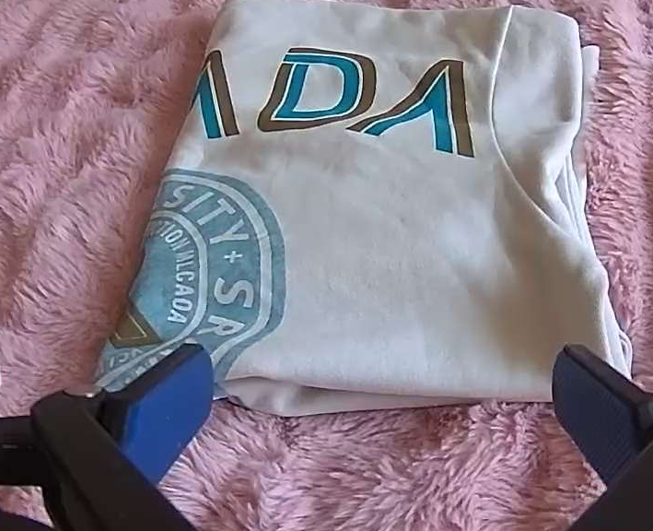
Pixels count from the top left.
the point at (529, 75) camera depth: 39cm
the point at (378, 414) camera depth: 30cm
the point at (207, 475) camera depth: 29cm
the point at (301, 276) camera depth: 33cm
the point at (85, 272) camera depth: 38cm
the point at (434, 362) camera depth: 30cm
